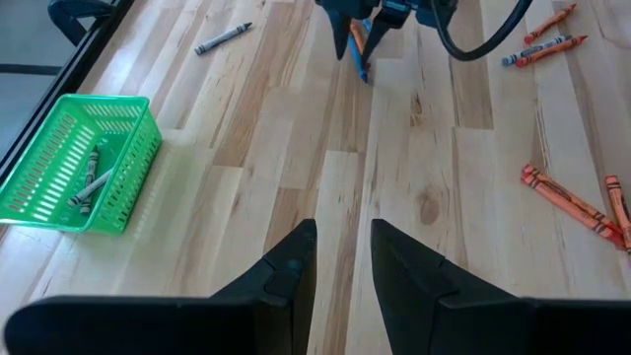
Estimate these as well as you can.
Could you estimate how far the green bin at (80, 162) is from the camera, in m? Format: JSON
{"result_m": 0.372}
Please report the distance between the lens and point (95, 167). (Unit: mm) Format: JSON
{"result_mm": 364}
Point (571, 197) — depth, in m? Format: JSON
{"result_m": 0.288}
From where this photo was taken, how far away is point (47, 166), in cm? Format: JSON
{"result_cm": 34.2}
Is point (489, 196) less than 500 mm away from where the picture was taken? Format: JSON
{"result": true}
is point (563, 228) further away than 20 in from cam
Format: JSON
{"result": false}
